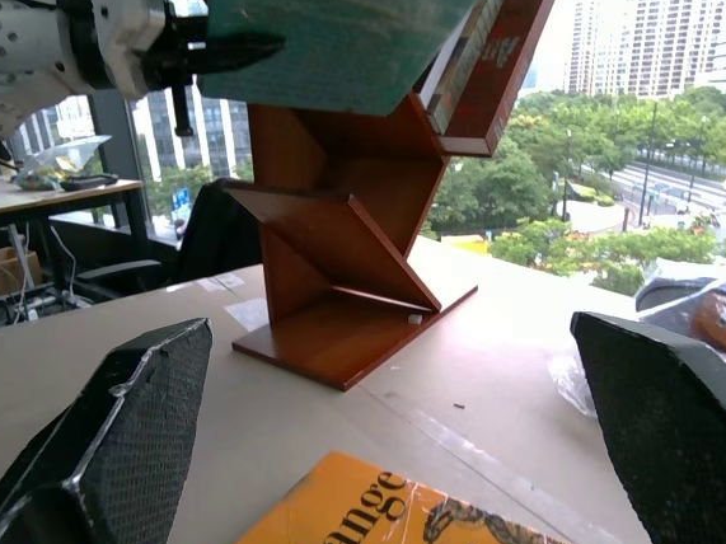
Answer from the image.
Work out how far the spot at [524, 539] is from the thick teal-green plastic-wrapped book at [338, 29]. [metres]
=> Roughly 0.303m in a straight line.
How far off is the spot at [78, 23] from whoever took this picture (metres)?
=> Roughly 0.299m from the viewpoint.
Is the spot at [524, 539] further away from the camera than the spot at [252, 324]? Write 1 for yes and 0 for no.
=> 0
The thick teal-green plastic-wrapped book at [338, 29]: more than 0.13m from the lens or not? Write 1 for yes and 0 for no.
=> 1
